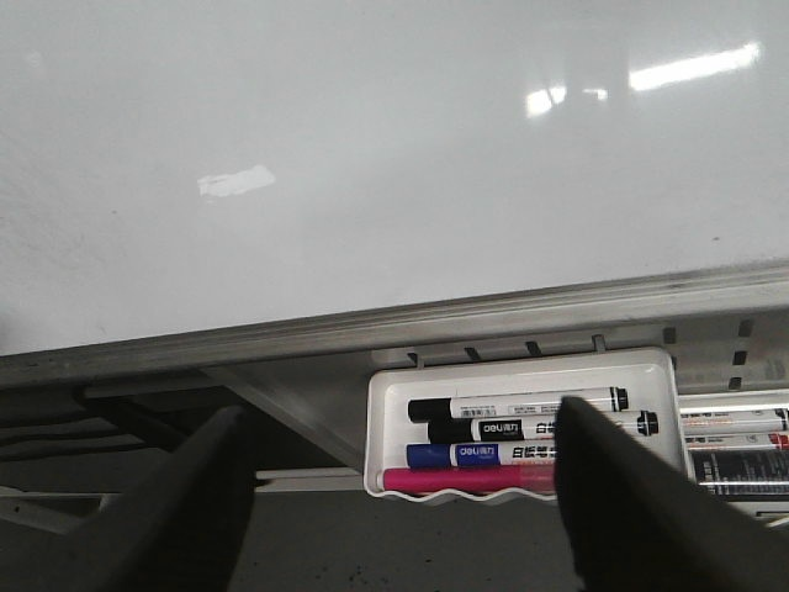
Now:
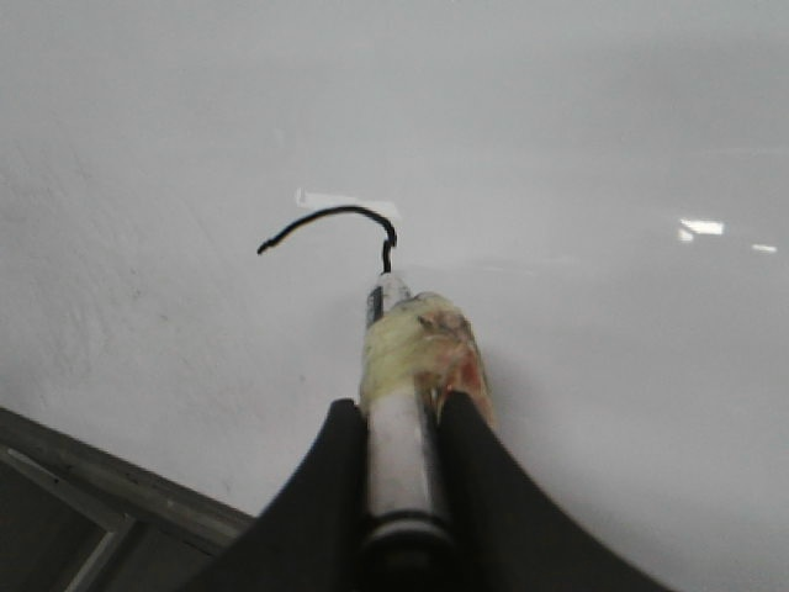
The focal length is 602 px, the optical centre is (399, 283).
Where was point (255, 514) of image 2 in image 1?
[132, 336]
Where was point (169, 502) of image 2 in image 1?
[66, 364]
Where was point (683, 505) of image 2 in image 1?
[357, 172]
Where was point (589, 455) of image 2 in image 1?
[300, 169]
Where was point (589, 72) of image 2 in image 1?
out of view
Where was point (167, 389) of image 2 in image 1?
[26, 277]
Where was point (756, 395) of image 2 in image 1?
[360, 80]
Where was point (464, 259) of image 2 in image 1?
[175, 72]
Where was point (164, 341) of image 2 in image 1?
[8, 239]
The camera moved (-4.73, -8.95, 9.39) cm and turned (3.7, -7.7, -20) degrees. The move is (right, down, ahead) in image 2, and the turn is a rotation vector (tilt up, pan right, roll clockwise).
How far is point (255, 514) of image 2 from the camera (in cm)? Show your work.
In image 1: (132, 336)
Lens distortion: small
Corrected for the turn = (132, 336) rotated by (-3.7, 7.7, 20) degrees = (213, 294)
Disparity in y = 294 − 514 = -220 px
Pixels from centre = 294 − 283 = 11 px
Depth = (focal length × move down − pixels from centre × move ahead) / disparity = (602 × (-8.95) − 11 × 9.39) / (-220) = (-5387.9 − 103.29) / (-220) = -5491.19 / (-220) = 25.0 cm
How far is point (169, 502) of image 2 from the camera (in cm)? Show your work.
In image 1: (66, 364)
Lens distortion: small
Corrected for the turn = (66, 364) rotated by (-3.7, 7.7, 20) degrees = (149, 298)
Disparity in y = 298 − 502 = -204 px
Pixels from centre = 298 − 283 = 15 px
Depth = (focal length × move down − pixels from centre × move ahead) / disparity = (602 × (-8.95) − 15 × 9.39) / (-204) = (-5387.9 − 140.85) / (-204) = -5528.75 / (-204) = 27.1 cm
